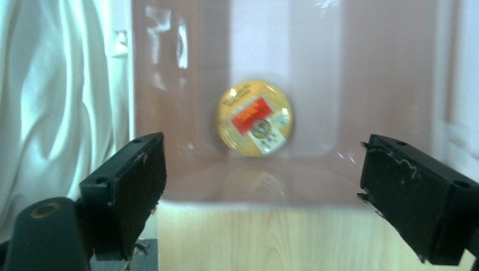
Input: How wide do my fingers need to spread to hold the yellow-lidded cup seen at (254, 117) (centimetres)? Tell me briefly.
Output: Edge to edge, the yellow-lidded cup seen at (254, 117) spans 7.5 cm.
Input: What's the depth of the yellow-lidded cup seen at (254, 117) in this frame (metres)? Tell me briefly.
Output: Looking through the camera, the yellow-lidded cup seen at (254, 117) is about 0.248 m away.
